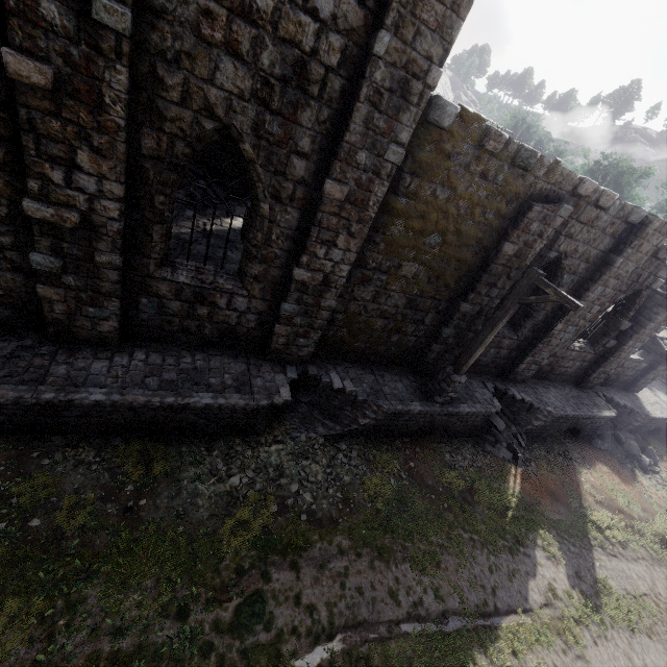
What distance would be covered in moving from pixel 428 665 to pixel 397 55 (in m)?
10.3

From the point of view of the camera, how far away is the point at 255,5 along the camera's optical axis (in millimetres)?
4910

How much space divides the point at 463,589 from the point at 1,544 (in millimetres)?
8703

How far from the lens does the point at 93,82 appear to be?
471 centimetres

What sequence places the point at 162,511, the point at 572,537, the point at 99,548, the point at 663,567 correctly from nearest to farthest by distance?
the point at 99,548
the point at 162,511
the point at 572,537
the point at 663,567

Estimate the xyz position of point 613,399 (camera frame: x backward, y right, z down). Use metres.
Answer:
(-16.53, 13.87, 3.28)

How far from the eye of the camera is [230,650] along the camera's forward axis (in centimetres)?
522

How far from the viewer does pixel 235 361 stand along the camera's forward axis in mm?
8711

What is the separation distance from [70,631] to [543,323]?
568 inches

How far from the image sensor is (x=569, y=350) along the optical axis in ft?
46.2

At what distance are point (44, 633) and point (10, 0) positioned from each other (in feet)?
26.8

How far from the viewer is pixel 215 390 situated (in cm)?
774

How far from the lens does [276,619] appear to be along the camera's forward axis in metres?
5.75

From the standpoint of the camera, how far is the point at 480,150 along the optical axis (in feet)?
24.1

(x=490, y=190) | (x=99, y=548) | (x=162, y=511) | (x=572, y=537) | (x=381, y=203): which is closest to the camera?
(x=99, y=548)

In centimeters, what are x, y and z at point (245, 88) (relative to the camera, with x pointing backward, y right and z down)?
(-547, -144, -402)

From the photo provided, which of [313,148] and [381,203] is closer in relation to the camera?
[313,148]

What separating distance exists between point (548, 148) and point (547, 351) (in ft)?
109

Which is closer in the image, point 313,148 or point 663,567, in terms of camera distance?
point 313,148

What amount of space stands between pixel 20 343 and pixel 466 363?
35.1ft

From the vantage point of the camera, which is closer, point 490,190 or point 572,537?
point 490,190

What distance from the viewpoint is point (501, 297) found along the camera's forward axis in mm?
10219

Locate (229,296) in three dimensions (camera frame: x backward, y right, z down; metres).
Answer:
(-7.88, -2.45, -0.87)
